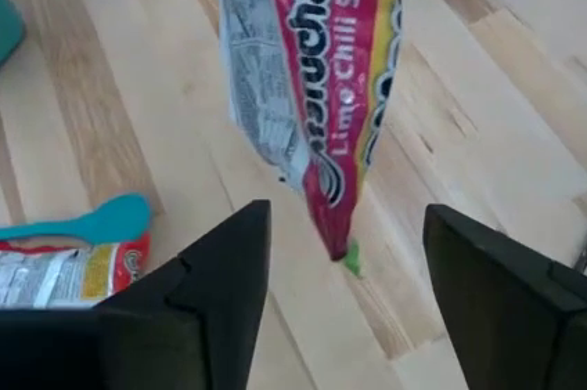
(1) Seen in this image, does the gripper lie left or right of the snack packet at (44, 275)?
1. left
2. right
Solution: 2
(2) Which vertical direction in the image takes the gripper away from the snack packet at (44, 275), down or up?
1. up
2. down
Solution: 1
